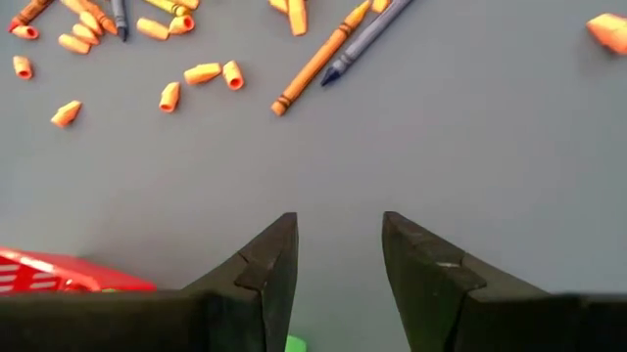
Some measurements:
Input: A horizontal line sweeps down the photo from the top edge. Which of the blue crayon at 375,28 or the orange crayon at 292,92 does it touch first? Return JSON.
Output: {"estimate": "the blue crayon"}
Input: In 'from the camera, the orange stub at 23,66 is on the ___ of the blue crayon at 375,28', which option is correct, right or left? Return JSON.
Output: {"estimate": "left"}
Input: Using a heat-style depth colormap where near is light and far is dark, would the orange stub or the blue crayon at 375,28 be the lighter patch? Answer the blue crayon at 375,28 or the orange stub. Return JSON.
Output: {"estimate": "the blue crayon"}
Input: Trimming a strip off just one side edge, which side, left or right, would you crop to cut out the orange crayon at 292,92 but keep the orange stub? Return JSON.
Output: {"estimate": "right"}
